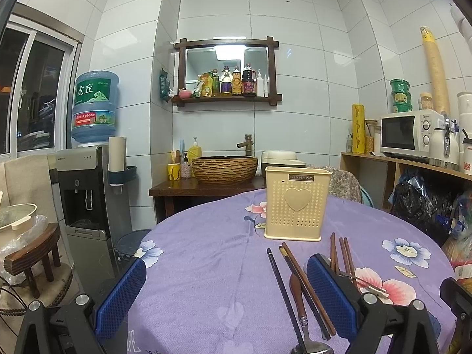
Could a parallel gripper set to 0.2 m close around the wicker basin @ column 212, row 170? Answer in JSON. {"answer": true}
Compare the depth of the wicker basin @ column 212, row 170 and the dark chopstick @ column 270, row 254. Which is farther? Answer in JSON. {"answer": "wicker basin"}
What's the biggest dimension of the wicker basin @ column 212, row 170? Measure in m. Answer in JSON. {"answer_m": 0.342}
